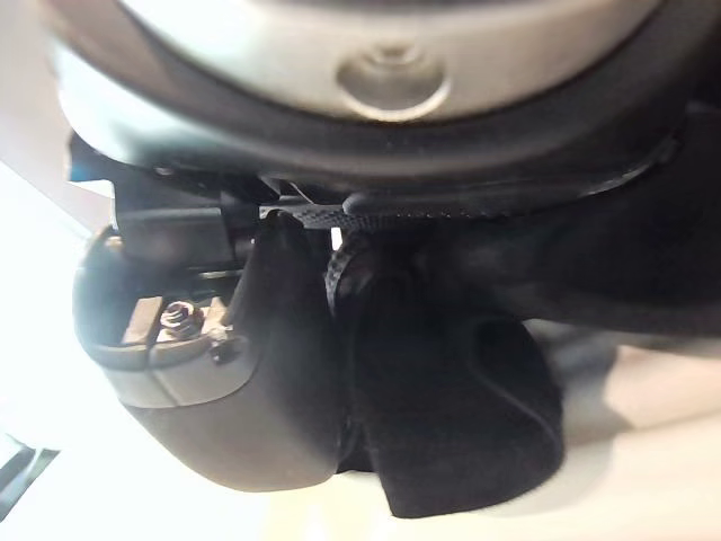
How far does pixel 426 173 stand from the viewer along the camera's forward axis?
41mm

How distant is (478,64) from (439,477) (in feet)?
0.23

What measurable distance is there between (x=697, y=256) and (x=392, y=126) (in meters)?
0.05

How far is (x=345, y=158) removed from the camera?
3.9cm

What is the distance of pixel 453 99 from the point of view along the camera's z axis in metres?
0.04

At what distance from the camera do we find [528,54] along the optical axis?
3.2cm

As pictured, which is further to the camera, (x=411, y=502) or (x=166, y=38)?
(x=411, y=502)

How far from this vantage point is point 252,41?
3.2cm

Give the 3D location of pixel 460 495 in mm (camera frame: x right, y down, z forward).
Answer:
(18, 43, 67)

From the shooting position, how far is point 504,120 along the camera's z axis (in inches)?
1.49

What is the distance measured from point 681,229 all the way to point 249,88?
0.06 m

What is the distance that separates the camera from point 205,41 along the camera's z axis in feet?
0.11

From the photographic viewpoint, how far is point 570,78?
3.5 cm

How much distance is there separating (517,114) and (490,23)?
10 millimetres

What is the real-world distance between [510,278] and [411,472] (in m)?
0.04

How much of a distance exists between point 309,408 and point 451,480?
0.04 meters

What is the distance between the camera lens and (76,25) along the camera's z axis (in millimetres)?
32

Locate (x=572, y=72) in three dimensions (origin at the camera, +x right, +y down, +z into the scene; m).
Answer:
(0.021, -0.021, 0.035)

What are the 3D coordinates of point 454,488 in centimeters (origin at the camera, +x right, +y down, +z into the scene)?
(1.7, 4.2, 6.7)

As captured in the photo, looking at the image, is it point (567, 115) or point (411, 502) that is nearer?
point (567, 115)

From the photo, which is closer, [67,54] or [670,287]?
[67,54]
